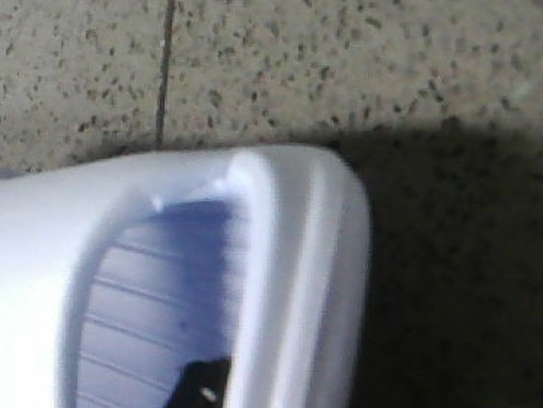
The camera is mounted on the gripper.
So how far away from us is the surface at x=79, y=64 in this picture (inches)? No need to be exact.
8 inches
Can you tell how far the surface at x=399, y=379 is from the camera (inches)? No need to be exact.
5 inches
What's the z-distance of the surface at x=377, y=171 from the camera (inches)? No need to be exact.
5 inches
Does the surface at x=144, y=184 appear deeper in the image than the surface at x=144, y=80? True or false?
false
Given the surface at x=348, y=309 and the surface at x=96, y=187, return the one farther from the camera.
the surface at x=96, y=187
